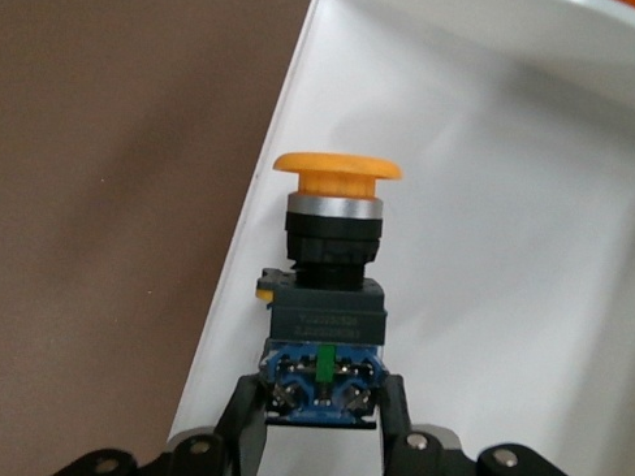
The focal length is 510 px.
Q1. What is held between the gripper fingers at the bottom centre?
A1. It is a push-button switch with a yellow-orange mushroom-shaped top.

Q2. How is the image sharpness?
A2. Slightly soft and grainy

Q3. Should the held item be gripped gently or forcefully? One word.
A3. Gently

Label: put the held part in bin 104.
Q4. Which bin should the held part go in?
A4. The held part should go in bin 104.

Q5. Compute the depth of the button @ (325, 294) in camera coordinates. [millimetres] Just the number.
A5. 138

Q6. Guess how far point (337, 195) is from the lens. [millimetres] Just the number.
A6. 139

